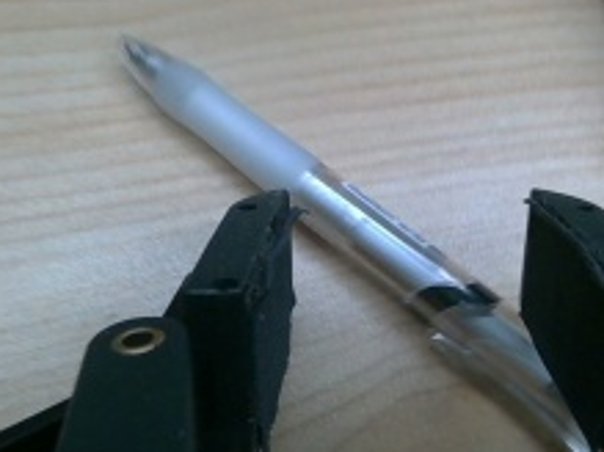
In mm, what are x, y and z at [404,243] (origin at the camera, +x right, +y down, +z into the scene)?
(20, 3, 114)

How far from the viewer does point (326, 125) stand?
136 millimetres

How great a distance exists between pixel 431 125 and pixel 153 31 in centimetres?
7.0

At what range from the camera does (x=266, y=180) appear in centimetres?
12.2

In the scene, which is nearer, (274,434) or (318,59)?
(274,434)

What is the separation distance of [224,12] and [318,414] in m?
0.10

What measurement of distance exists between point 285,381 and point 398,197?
46 mm

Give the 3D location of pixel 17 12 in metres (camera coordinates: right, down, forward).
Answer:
(-0.066, -0.050, 0.144)

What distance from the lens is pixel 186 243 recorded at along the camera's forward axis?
0.12 m

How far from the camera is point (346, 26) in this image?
152 mm

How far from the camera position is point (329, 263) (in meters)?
0.12

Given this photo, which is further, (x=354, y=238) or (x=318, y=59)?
(x=318, y=59)

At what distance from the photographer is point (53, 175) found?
124 mm

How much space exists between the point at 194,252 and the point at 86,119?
3.9 centimetres

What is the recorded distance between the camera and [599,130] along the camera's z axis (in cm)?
14.4

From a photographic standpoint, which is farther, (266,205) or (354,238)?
(354,238)

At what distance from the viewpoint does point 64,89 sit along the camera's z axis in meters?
0.14

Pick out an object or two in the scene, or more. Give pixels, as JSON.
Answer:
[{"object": "clear plastic pen", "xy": [318, 197]}]
